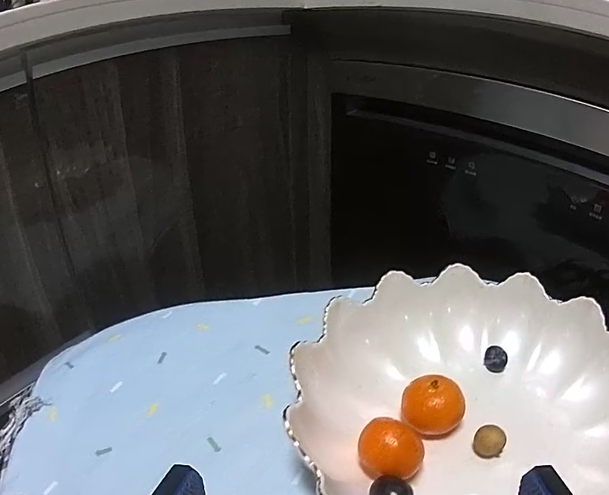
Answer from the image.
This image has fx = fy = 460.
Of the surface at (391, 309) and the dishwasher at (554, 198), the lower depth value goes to the surface at (391, 309).
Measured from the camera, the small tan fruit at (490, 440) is 27.0 centimeters away.
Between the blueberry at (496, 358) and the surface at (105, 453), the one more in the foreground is the surface at (105, 453).
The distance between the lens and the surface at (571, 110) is 40.7 centimeters.
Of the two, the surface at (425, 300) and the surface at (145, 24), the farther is the surface at (145, 24).
